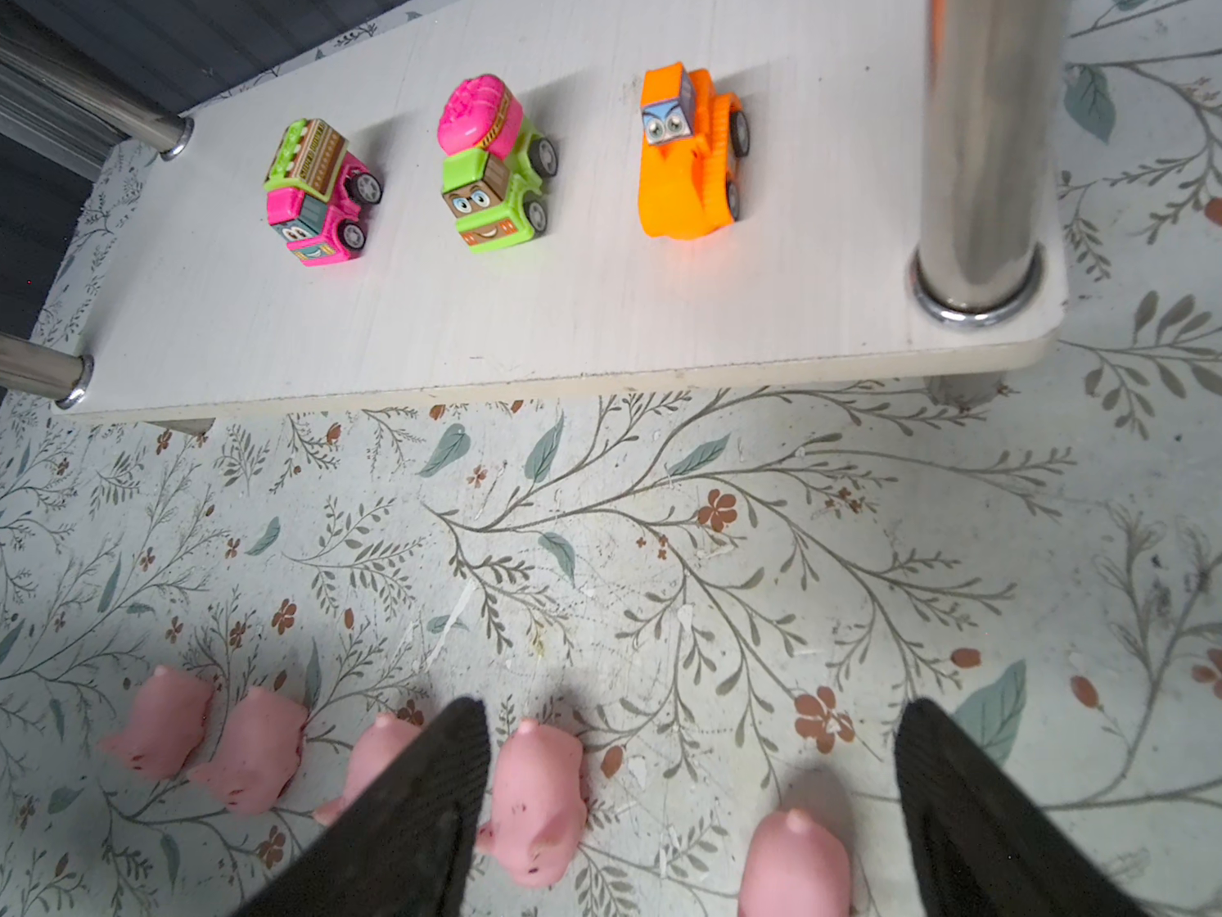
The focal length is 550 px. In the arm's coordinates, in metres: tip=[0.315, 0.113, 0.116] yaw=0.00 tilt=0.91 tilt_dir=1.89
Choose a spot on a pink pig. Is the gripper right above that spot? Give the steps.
Pink pig: pixel (249, 771)
Where the gripper would land: (804, 690)
Gap right in the picture ≈ -0.240 m
Gap up in the picture ≈ -0.033 m
Picture right, in the arm's axes = (cos(yaw), sin(yaw)) = (cos(0.00), sin(0.00)) = (1.000, 0.000)
Picture up, in the arm's axes = (-sin(yaw), cos(yaw)) = (0.000, 1.000)
Move = gap right × picture right + gap up × picture up = -0.240 × (1.000, 0.000) + (-0.033) × (0.000, 1.000) = (-0.240, -0.033) m
New position = tip + move = (0.315, 0.113) + (-0.240, -0.033) = (0.075, 0.080) m
Length of the move = √((-0.240)² + (-0.033)²) = 0.242 m
Lined up (within 0.02 m)? 0.242 ≥ 0.02, so no
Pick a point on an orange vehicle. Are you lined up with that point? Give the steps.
Orange vehicle: pixel (696, 124)
Where the gripper would land: (804, 690)
Gap right in the picture ≈ -0.002 m
Gap up in the picture ≈ 0.143 m
Picture right, in the arm's axes = (cos(yaw), sin(yaw)) = (cos(0.00), sin(0.00)) = (1.000, 0.000)
Picture up, in the arm's axes = (-sin(yaw), cos(yaw)) = (0.000, 1.000)
Move = gap right × picture right + gap up × picture up = -0.002 × (1.000, 0.000) + 0.143 × (0.000, 1.000) = (-0.002, 0.143) m
New position = tip + move = (0.315, 0.113) + (-0.002, 0.143) = (0.313, 0.256) m
Length of the move = √((-0.002)² + 0.143²) = 0.143 m
Lined up (within 0.02 m)? 0.143 ≥ 0.02, so no
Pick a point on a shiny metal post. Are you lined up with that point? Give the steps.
Shiny metal post: pixel (52, 369)
Where the gripper would land: (804, 690)
Gap right in the picture ≈ -0.382 m
Gap up in the picture ≈ 0.145 m
Picture right, in the arm's axes = (cos(yaw), sin(yaw)) = (cos(0.00), sin(0.00)) = (1.000, 0.000)
Picture up, in the arm's axes = (-sin(yaw), cos(yaw)) = (0.000, 1.000)
Move = gap right × picture right + gap up × picture up = -0.382 × (1.000, 0.000) + 0.145 × (0.000, 1.000) = (-0.382, 0.145) m
New position = tip + move = (0.315, 0.113) + (-0.382, 0.145) = (-0.067, 0.258) m
Length of the move = √((-0.382)² + 0.145²) = 0.409 m
Lined up (within 0.02 m)? 0.409 ≥ 0.02, so no
